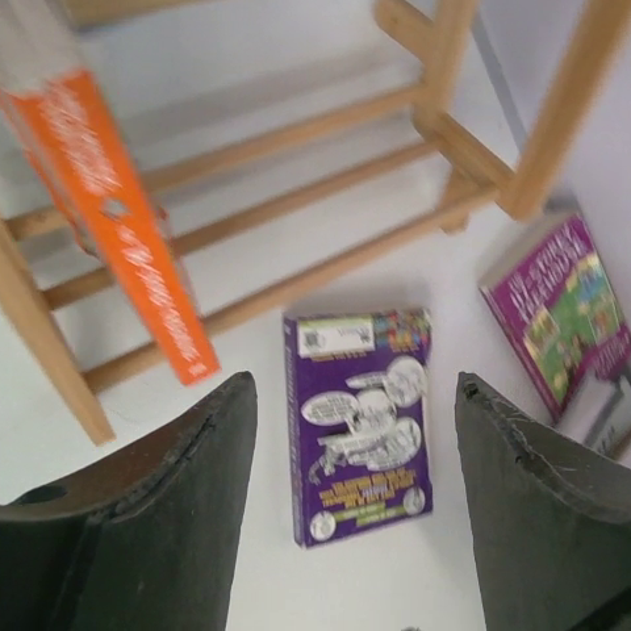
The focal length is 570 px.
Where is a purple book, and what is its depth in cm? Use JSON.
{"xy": [356, 375], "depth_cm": 48.3}
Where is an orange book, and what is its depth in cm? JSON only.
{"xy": [40, 79], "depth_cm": 15.8}
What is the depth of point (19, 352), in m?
0.377
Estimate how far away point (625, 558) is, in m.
0.054
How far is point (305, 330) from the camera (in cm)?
45.9
